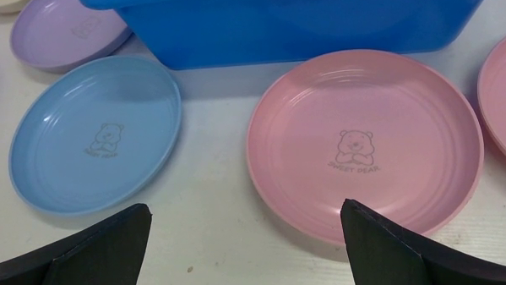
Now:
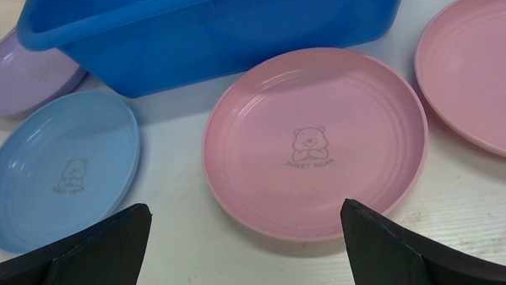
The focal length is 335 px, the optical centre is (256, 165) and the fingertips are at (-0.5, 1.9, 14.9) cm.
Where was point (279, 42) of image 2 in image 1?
[338, 38]
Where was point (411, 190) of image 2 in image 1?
[457, 213]
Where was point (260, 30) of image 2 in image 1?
[324, 23]
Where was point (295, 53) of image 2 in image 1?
[352, 52]
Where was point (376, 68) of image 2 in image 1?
[435, 80]
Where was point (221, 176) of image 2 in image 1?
[262, 165]
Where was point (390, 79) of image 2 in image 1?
[449, 95]
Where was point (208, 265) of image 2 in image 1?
[237, 253]
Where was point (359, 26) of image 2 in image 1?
[421, 35]
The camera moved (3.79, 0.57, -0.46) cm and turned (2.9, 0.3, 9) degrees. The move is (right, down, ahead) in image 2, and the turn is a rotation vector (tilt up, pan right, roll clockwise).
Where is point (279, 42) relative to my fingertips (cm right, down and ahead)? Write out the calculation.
Same point in image 1: (338, 38)
Lens distortion: small
Corrected for the turn = (338, 38) rotated by (-2.9, -0.3, -9) degrees = (316, 46)
Disparity in x = 316 - 279 = 37 px
Pixels from centre = 316 - 256 = 60 px
Depth = (focal length * move right - pixels from centre * move ahead) / disparity = (335 * 3.79 - 60 * (-0.46)) / 37 = (1269.65 - (-27.6)) / 37 = 1297.25 / 37 = 35.1 cm
Right of the camera = (x - centre x) * depth / focal length = (279 - 256) * 35.1 / 335 = 2.4 cm
Down from the camera = (y - centre y) * depth / focal length = (42 - 165) * 35.1 / 335 = -12.9 cm
From the fingertips = (right, down, depth) - fingertips = (2.4, -12.9, 35.1) - (-0.5, 1.9, 14.9) = (2.9, -14.8, 20.2) cm
Between the fingers? no
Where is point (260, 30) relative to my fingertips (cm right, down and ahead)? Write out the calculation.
Same point in image 1: (324, 23)
Lens distortion: small
Corrected for the turn = (324, 23) rotated by (-2.9, -0.3, -9) degrees = (300, 34)
Disparity in x = 300 - 260 = 40 px
Pixels from centre = 300 - 256 = 44 px
Depth = (focal length * move right - pixels from centre * move ahead) / disparity = (335 * 3.79 - 44 * (-0.46)) / 40 = (1269.65 - (-20.24)) / 40 = 1289.89 / 40 = 32.2 cm
Right of the camera = (x - centre x) * depth / focal length = (260 - 256) * 32.2 / 335 = 0.4 cm
Down from the camera = (y - centre y) * depth / focal length = (30 - 165) * 32.2 / 335 = -13.0 cm
From the fingertips = (right, down, depth) - fingertips = (0.4, -13.0, 32.2) - (-0.5, 1.9, 14.9) = (0.9, -14.9, 17.3) cm
Between the fingers? no
